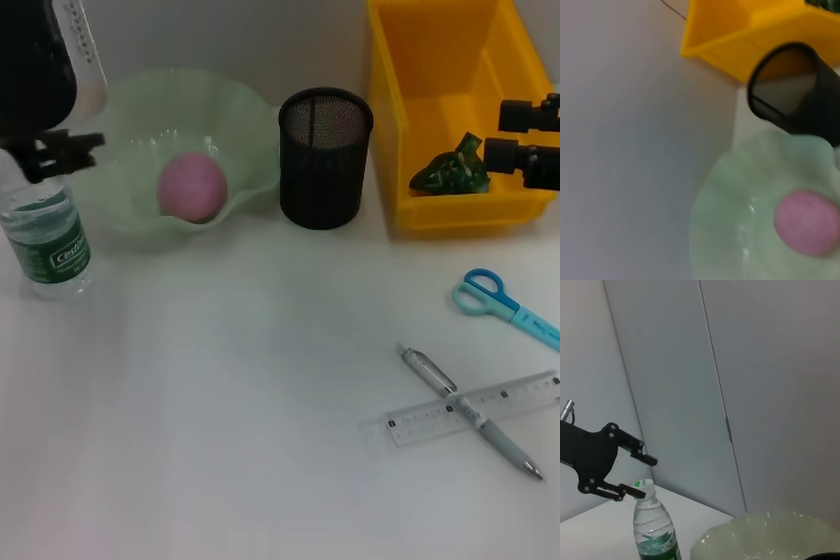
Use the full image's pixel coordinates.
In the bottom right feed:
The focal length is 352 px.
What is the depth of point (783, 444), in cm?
52.8
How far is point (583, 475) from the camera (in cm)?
40.1
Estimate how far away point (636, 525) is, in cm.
50.4
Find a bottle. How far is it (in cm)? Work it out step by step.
Location: (654, 528)
Edge pixels: (633, 526), (670, 517)
Size in pixels = √((670 − 633)² + (526 − 517)²) = 38 px
Physical size ≈ 5.4 cm
Distance from the camera = focal length × physical size / size in pixels = 352 × 5.4 / 38 = 50.0 cm
